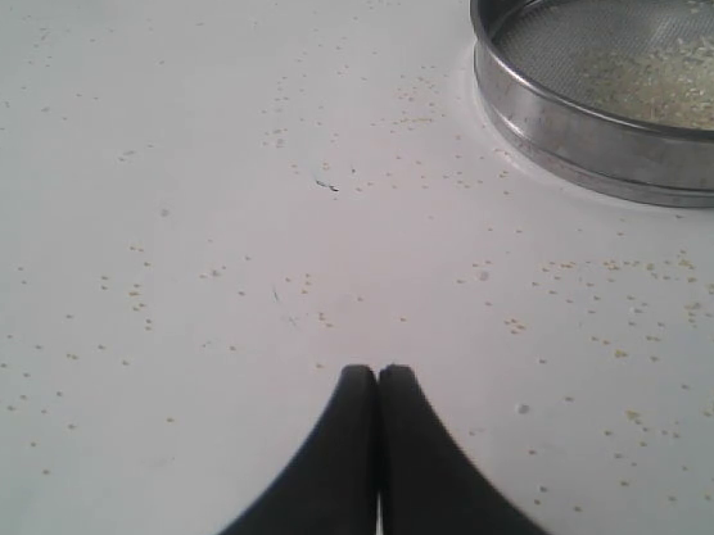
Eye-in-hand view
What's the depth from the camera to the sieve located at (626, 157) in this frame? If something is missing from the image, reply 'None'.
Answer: 27.2 centimeters or so.
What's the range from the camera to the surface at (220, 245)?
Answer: Its depth is about 30.0 centimeters.
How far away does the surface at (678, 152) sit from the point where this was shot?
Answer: 25.8 centimeters, roughly.
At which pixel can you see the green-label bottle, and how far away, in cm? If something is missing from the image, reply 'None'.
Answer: None
